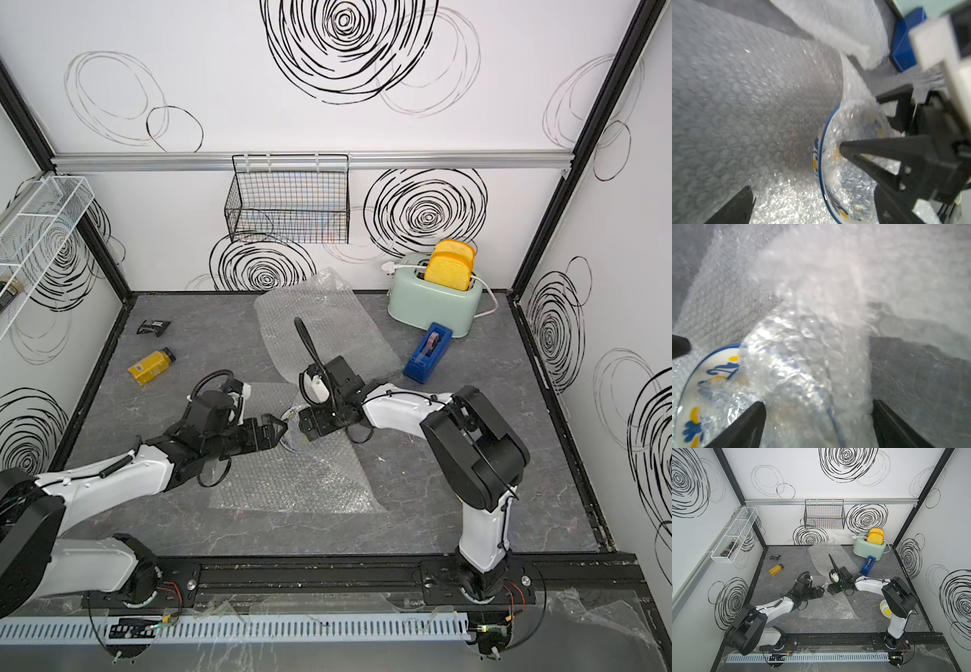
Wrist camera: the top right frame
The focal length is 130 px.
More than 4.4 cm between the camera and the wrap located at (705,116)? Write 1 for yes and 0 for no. 1
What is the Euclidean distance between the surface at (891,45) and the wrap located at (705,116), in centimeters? Roughly 39.2 cm.
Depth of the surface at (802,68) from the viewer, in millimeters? Roughly 159 mm.
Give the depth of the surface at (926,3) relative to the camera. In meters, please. Roughly 0.351 m.
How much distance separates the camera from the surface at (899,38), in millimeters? Roughly 338 mm.
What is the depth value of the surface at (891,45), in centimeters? Roughly 34.3 cm.
